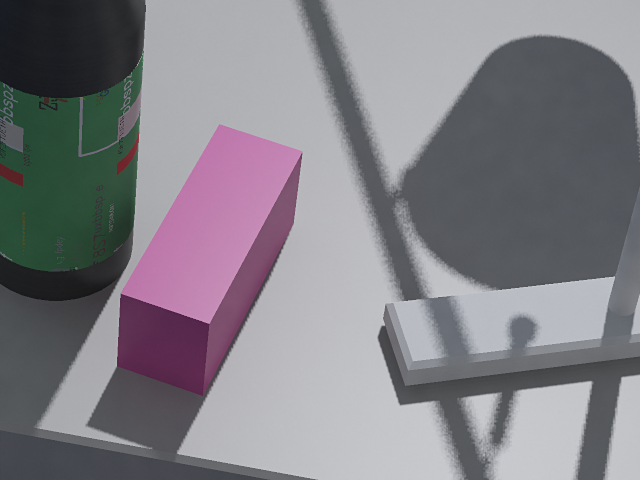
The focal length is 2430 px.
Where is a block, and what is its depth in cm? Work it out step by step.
Pixel: (208, 260)
Edges: (145, 375), (269, 140)
Size in pixels = √((269 - 145)² + (375 - 140)²) = 266 px
Actual size ≈ 9.4 cm
Distance from the camera = focal length × actual size / size in pixels = 2430 × 9.4 / 266 = 85.9 cm
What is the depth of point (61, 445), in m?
0.789
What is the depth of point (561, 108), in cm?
91.5
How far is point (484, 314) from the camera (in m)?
0.824
